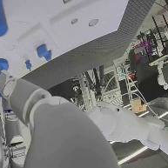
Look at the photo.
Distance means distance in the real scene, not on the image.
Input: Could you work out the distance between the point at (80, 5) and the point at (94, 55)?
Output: 315 mm
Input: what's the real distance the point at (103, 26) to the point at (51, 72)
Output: 283 mm
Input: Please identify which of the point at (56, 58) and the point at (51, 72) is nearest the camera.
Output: the point at (56, 58)
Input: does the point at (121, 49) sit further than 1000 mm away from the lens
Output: no
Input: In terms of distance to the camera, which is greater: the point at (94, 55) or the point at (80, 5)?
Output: the point at (94, 55)
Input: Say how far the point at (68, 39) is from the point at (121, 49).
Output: 354 mm
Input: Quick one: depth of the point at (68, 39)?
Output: 292 mm
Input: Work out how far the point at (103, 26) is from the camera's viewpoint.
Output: 307 mm
